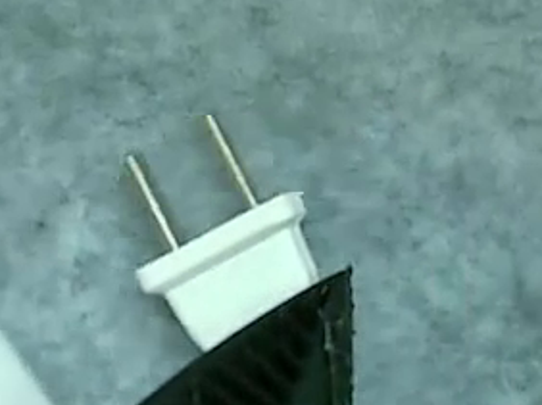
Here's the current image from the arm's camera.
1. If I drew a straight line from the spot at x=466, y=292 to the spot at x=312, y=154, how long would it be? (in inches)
Approximately 1.2 inches.
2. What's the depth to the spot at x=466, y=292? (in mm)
Approximately 127 millimeters.
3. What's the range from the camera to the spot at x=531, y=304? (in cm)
Approximately 12.5 centimeters.
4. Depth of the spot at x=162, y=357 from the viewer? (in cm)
Approximately 13.6 centimeters.
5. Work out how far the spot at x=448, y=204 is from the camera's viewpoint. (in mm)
Approximately 129 millimeters.
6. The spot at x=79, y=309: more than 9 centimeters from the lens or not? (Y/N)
Y.
